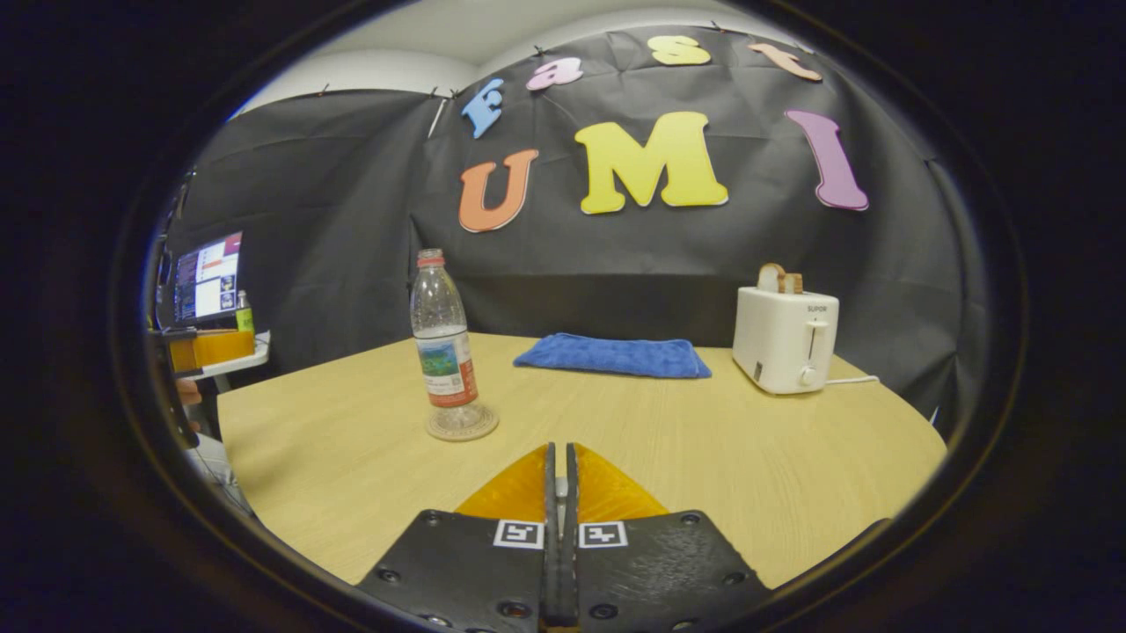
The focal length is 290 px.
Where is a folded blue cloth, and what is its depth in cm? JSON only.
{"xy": [614, 356], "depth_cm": 53.8}
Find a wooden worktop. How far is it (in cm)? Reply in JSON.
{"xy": [721, 457], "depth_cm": 23.4}
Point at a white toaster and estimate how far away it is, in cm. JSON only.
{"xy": [786, 338], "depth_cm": 31.7}
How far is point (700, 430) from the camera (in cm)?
29.0
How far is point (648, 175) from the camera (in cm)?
56.4
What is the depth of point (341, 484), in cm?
18.1
